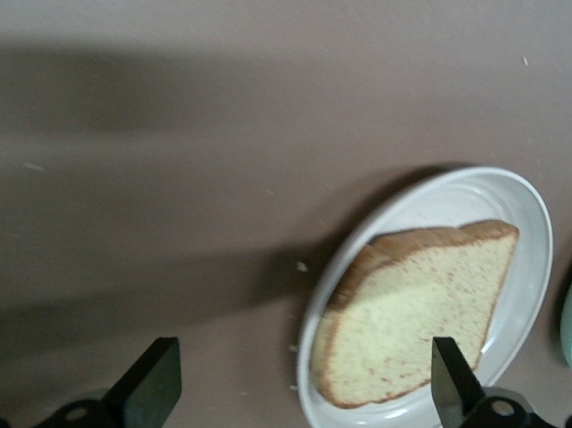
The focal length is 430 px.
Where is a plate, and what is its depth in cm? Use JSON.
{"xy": [459, 197], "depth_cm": 26.5}
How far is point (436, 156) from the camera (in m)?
0.255
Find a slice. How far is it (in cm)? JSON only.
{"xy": [417, 285], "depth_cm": 24.2}
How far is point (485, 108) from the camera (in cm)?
26.2
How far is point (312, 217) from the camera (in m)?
0.223
